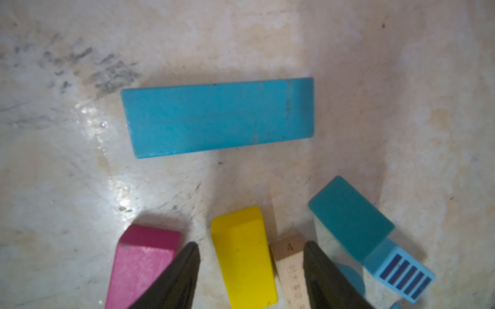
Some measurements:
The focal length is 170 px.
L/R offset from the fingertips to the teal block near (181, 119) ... 0.032 m to the left.
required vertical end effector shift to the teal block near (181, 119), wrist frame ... 0.065 m up.
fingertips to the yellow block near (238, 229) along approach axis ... 0.005 m.
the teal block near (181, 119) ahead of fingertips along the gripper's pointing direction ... 0.016 m.
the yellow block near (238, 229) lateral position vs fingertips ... 0.007 m to the left.
